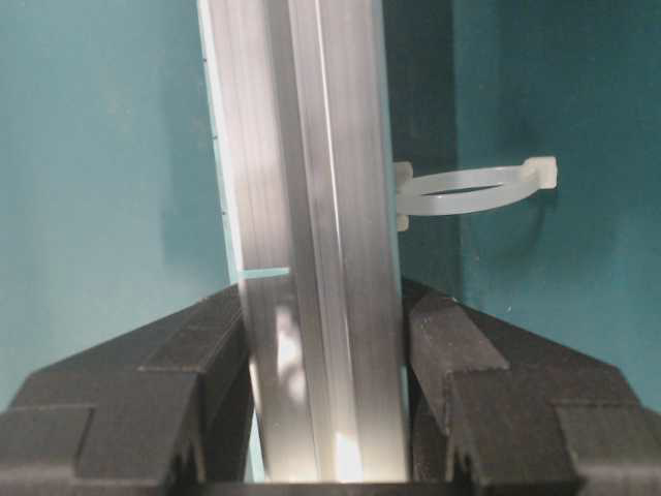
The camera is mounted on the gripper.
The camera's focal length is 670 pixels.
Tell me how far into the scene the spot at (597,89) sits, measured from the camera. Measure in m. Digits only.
0.163
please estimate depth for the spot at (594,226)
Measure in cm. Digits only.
17.4
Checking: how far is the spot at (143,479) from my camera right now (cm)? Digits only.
7.9
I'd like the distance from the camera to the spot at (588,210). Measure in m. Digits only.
0.173
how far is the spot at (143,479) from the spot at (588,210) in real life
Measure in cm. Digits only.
13.5
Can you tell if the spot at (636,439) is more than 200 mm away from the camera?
no
